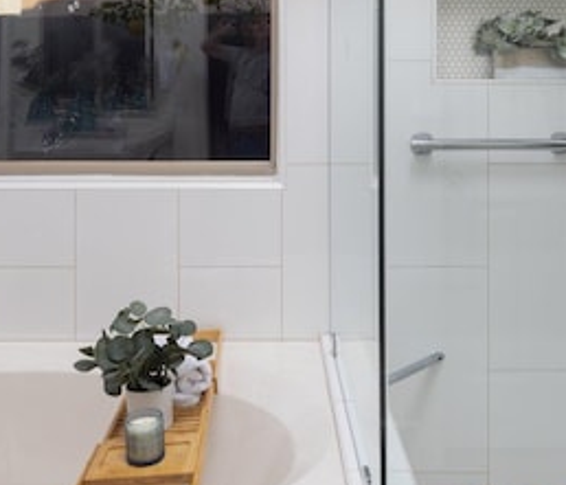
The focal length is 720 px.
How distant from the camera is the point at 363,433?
1392mm

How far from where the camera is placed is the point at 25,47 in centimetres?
197

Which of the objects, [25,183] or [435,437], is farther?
[25,183]

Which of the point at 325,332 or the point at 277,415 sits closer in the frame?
the point at 277,415

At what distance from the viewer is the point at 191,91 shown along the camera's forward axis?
198 centimetres

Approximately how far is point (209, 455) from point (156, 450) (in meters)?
0.29

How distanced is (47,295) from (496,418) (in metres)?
1.18

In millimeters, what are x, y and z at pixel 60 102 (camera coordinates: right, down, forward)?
(-624, -398, 1991)

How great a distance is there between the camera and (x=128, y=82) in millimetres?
1981

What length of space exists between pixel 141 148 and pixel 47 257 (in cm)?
39

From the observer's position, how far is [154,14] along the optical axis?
76.5 inches

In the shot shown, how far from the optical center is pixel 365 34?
4.28 ft

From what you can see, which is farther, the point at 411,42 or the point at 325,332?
the point at 325,332

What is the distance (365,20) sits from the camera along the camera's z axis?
4.29 feet

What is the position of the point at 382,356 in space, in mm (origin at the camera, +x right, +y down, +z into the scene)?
(169, 187, 1257)

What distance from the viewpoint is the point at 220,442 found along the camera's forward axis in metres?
1.67

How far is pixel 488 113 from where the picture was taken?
1.74 metres

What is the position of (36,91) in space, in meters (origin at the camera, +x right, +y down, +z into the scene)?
(-0.69, -0.43, 1.99)

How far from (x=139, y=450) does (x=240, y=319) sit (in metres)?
0.62

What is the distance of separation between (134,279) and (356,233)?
72 cm

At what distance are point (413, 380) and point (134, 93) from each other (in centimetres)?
107
